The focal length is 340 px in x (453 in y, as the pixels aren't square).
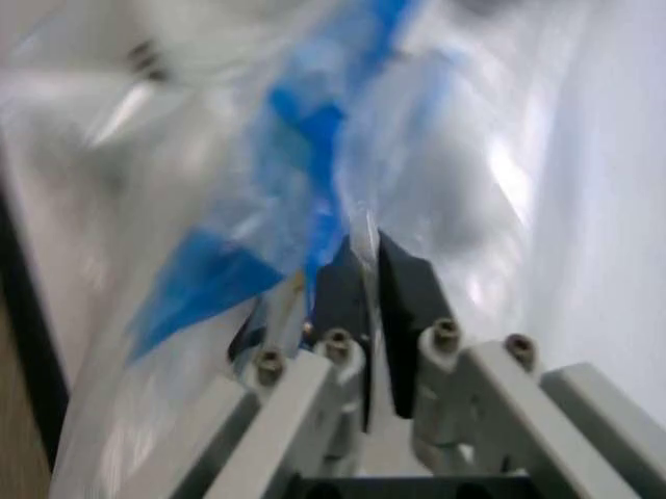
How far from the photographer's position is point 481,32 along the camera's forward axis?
211mm

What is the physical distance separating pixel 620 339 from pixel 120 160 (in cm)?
35.6

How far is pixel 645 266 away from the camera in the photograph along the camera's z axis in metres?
0.206

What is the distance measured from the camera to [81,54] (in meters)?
0.254

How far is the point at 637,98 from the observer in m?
0.208

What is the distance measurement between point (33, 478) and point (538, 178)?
51.0 centimetres

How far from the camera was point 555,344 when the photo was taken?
220 mm

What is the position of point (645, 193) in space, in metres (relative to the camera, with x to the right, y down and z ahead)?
(0.194, -0.027, 0.206)

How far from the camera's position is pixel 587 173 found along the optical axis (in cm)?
21.5

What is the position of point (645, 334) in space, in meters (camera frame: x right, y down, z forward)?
(0.193, 0.038, 0.206)

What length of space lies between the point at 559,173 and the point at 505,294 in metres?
0.069

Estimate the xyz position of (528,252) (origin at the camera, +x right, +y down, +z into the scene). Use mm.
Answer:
(130, 0, 222)

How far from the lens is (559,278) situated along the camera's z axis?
220 mm

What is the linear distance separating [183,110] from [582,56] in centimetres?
26.8

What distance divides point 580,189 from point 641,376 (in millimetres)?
93

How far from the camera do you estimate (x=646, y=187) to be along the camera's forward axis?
0.676ft

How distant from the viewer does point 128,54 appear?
0.249 metres

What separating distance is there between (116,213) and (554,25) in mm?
318
